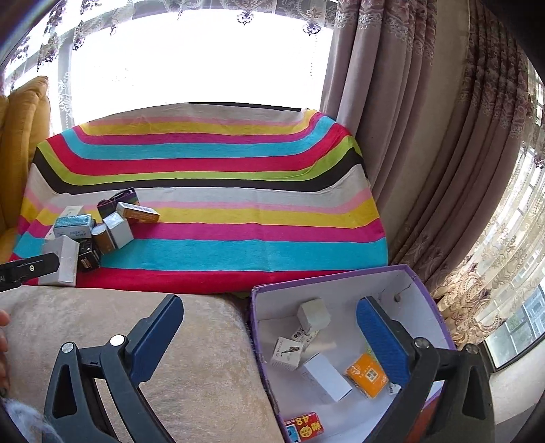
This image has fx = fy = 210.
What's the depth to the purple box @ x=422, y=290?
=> 30.2 cm
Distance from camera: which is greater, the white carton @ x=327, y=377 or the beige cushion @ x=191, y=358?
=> the white carton
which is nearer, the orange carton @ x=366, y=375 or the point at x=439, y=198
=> the orange carton @ x=366, y=375
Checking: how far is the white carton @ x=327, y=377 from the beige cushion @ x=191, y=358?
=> 20.7 cm
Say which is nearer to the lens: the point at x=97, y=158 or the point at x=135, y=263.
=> the point at x=135, y=263
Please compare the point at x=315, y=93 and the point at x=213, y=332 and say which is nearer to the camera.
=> the point at x=213, y=332
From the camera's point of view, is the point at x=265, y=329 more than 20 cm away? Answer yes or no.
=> yes
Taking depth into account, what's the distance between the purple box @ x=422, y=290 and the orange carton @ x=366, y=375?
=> 18.3 cm
